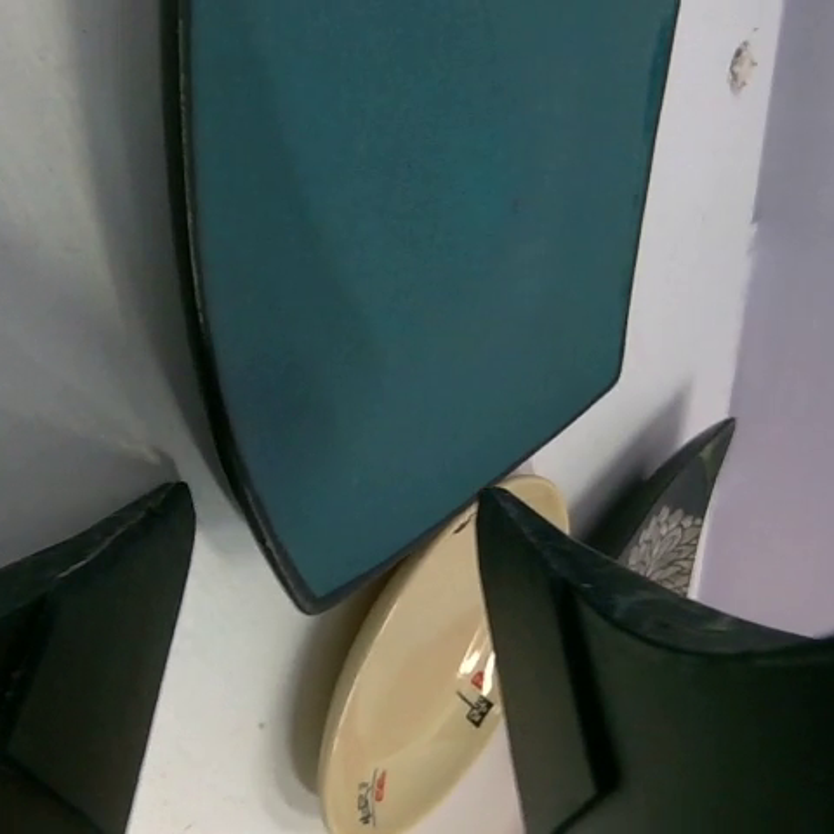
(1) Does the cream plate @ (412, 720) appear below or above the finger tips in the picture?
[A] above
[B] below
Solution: B
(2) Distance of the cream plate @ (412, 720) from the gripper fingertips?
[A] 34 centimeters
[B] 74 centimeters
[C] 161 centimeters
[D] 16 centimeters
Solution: D
